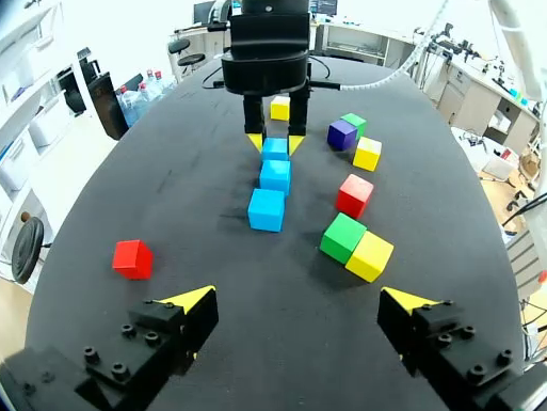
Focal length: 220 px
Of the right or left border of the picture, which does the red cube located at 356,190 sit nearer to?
right
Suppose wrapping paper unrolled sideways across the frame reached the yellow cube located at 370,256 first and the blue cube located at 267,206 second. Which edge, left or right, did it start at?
right
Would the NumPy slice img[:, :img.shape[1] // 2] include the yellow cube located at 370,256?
no
